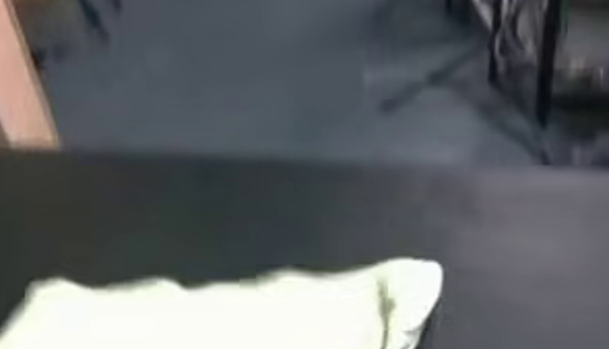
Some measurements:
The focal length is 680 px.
Of pixel (x=426, y=102) and pixel (x=552, y=153), the camera is farther from pixel (x=426, y=102).
Checking pixel (x=186, y=79) against pixel (x=178, y=139), the farther from the camera turns out to be pixel (x=186, y=79).
Measured from the camera, pixel (x=219, y=116) is 2.42 m away.
The picture puts pixel (x=482, y=69) at a depth of 2.58 m.
In camera coordinates, pixel (x=411, y=50) has a depth of 2.82 m.
